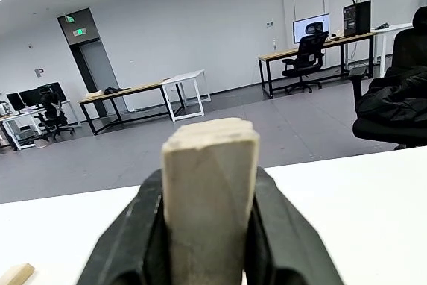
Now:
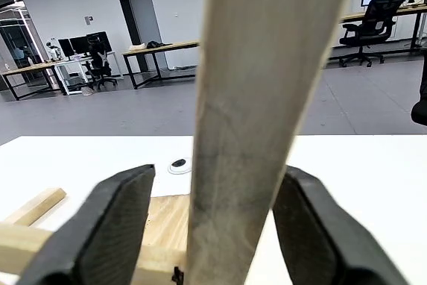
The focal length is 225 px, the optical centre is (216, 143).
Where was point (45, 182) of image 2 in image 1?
[8, 257]
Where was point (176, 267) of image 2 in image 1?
out of view
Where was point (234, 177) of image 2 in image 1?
moved
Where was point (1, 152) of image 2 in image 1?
out of view
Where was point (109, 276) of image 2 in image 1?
on the gripper
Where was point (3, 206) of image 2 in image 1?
out of view
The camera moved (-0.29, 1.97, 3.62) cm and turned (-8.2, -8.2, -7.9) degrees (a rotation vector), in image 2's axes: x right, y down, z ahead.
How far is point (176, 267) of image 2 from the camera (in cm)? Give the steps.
In image 1: out of view, so can't triangulate
Depth ~ 10.7 cm
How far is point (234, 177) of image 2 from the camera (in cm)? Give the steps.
In image 1: it moved, so can't triangulate
Depth ~ 7.0 cm
